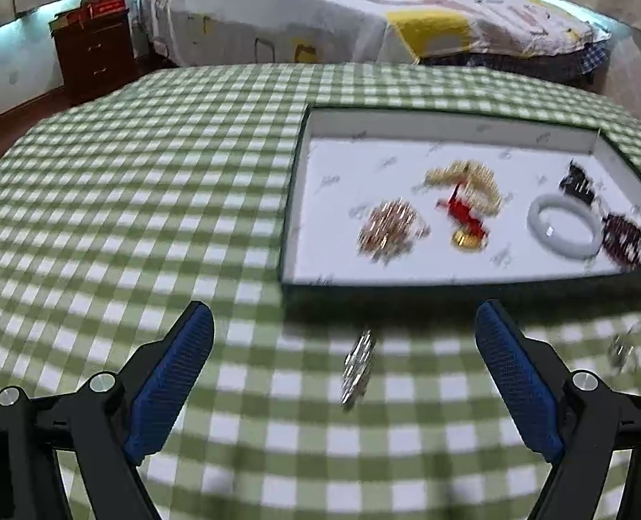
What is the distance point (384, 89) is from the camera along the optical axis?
42.4 cm

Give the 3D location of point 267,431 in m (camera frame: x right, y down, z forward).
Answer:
(-0.026, 0.083, 0.164)

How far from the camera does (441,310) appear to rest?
0.208 metres

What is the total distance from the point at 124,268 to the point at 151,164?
0.129 meters

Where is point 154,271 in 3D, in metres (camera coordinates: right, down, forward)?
(-0.111, 0.010, 0.231)

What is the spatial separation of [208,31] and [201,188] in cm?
102.1

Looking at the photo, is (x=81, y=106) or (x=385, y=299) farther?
(x=81, y=106)

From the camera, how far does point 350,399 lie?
175 millimetres

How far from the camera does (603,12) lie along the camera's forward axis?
3.171 feet

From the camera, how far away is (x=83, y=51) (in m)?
1.429

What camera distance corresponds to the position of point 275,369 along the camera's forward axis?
0.187 metres

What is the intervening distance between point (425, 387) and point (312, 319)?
0.236ft

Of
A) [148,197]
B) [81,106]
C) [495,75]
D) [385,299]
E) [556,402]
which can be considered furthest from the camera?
[495,75]

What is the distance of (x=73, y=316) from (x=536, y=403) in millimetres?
248

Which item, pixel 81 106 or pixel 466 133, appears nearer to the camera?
pixel 466 133

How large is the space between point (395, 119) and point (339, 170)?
8.0 centimetres

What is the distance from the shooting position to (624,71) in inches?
42.94

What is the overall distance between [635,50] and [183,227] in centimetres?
187.2

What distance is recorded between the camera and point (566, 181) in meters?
0.282

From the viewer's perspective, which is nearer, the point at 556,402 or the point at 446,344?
the point at 556,402

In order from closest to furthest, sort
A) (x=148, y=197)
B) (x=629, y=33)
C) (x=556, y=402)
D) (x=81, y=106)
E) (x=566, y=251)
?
(x=556, y=402) < (x=566, y=251) < (x=148, y=197) < (x=81, y=106) < (x=629, y=33)

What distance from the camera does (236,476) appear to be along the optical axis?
0.148 meters

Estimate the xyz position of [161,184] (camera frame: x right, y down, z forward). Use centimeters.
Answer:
(-13.9, -6.2, 29.6)
